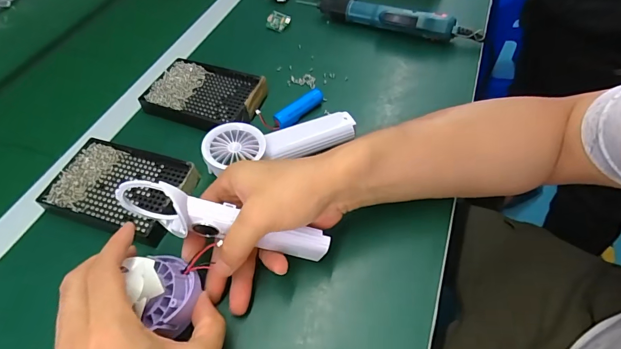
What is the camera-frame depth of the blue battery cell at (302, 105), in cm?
44.6
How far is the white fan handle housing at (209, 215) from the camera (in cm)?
29.5
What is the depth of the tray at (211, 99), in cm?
47.0
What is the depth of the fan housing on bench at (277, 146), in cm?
39.4
